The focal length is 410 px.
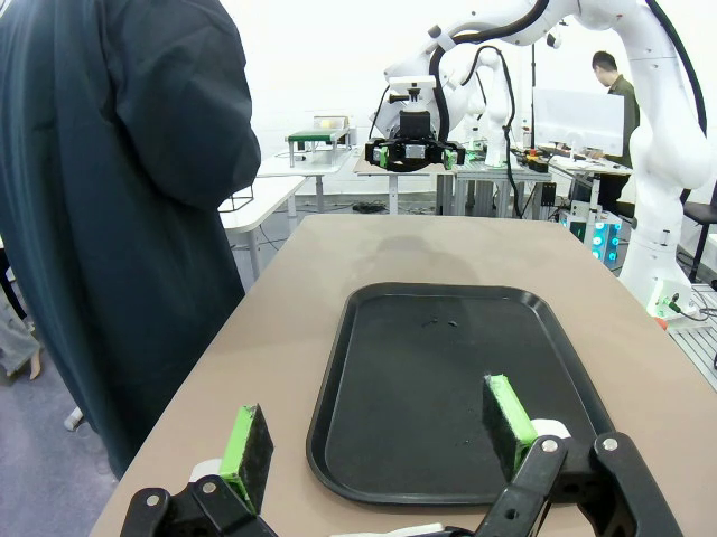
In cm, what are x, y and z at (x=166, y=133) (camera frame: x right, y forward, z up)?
(-20.0, 37.1, 14.7)

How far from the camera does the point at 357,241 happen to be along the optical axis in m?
0.745

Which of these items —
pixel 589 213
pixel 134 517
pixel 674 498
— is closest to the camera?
pixel 134 517

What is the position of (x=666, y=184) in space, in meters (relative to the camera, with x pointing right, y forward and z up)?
(0.590, 0.610, 0.175)

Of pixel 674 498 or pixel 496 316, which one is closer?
pixel 674 498

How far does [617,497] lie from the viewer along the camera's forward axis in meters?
0.071

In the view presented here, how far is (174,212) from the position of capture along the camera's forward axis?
1.460 feet

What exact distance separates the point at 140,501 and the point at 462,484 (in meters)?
0.257

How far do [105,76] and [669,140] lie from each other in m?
0.844

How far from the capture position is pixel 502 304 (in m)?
0.524

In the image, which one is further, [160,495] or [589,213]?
[589,213]

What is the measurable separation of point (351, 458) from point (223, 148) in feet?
1.103

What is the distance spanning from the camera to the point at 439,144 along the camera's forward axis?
620 millimetres

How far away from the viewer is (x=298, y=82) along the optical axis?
3.291 meters

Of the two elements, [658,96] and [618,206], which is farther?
[618,206]

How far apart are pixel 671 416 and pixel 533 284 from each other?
0.307 meters

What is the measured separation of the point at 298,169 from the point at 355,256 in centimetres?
176.1

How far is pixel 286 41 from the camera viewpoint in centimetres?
314.2

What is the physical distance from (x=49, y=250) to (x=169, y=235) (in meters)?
0.147

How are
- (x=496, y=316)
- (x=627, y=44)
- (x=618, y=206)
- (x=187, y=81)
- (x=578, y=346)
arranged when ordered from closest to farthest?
(x=187, y=81), (x=578, y=346), (x=496, y=316), (x=627, y=44), (x=618, y=206)

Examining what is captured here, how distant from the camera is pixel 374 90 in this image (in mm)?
3263

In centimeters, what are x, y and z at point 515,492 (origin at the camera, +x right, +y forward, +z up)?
(3.4, 7.4, -4.7)

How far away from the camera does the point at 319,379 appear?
0.400 metres
